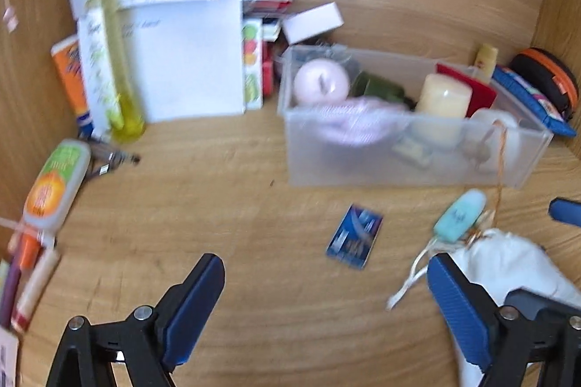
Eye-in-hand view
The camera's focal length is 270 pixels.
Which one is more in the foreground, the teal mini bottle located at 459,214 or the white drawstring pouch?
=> the white drawstring pouch
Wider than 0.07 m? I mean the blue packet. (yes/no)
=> no
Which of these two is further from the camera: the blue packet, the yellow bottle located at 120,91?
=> the yellow bottle
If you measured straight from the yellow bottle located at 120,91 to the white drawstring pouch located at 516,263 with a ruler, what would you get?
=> approximately 0.383 m
